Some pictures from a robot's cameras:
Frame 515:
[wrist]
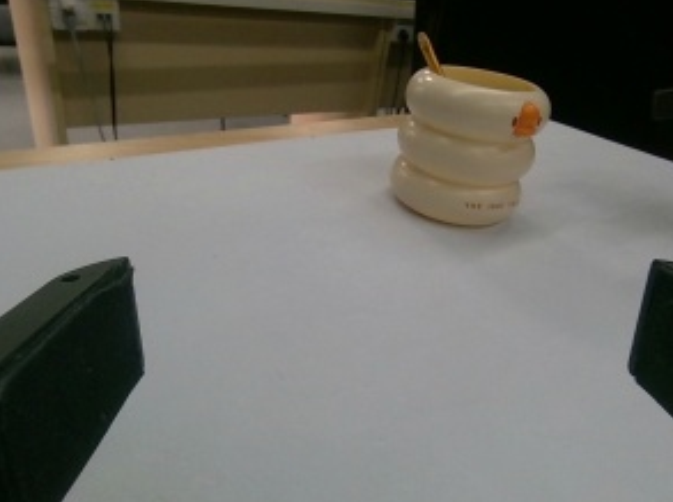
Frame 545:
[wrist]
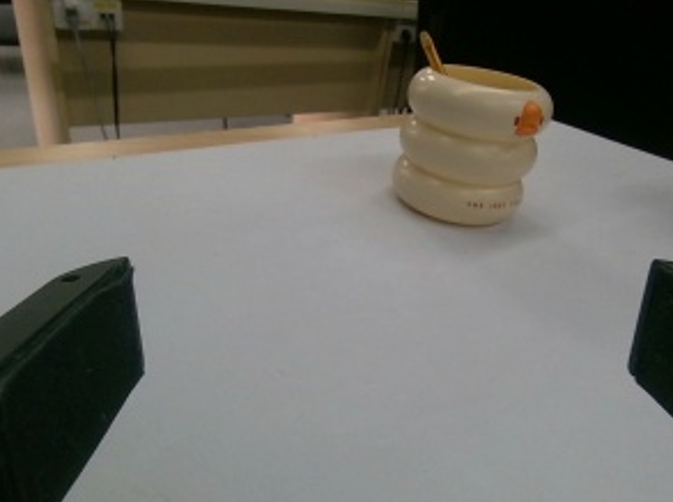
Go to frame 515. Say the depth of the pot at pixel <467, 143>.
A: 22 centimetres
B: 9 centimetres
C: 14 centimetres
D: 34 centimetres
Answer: D
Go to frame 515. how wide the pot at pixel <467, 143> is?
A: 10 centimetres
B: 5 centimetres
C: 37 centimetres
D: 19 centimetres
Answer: A
